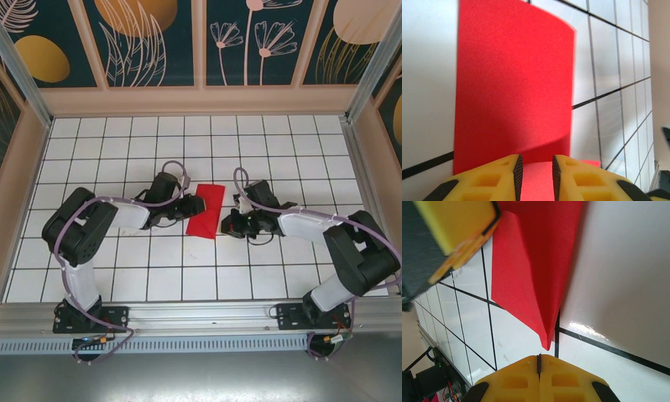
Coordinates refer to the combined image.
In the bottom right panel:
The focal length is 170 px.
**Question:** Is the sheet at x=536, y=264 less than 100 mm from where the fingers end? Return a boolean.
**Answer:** True

